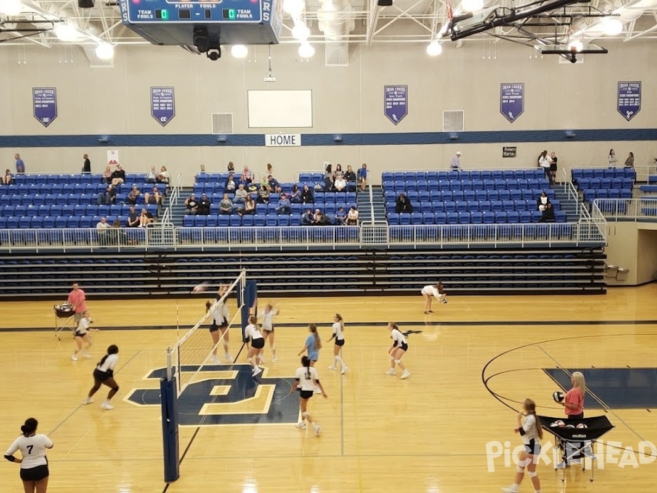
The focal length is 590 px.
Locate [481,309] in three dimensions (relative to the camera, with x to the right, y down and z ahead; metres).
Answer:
(5.18, 2.14, 20.05)

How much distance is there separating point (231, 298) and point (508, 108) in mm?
17344

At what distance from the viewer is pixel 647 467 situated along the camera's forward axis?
8.96 m

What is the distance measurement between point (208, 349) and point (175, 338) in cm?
183

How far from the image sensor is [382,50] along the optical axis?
96.9ft

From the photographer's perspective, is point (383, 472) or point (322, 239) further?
point (322, 239)

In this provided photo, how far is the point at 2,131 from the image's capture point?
30079 millimetres

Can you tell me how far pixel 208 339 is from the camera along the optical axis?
16.5 metres

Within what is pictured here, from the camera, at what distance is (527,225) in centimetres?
2308

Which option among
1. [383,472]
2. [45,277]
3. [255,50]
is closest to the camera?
[383,472]

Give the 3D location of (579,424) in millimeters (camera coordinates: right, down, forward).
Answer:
(3702, 2624, 8706)

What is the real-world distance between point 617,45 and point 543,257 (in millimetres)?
13618

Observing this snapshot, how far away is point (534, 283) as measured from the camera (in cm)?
2261

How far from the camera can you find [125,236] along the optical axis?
912 inches

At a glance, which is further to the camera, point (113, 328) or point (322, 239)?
point (322, 239)

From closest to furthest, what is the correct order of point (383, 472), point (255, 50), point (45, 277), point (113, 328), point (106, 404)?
point (383, 472) → point (106, 404) → point (113, 328) → point (45, 277) → point (255, 50)

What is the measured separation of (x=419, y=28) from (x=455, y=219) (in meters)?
10.9

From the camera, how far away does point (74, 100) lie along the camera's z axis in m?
29.8

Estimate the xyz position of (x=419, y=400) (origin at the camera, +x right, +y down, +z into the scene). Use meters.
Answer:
(1.82, 3.08, 11.82)

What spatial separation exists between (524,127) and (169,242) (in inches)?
721

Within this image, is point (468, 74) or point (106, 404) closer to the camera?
point (106, 404)

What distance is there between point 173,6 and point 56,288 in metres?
18.0

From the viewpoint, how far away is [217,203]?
2673cm
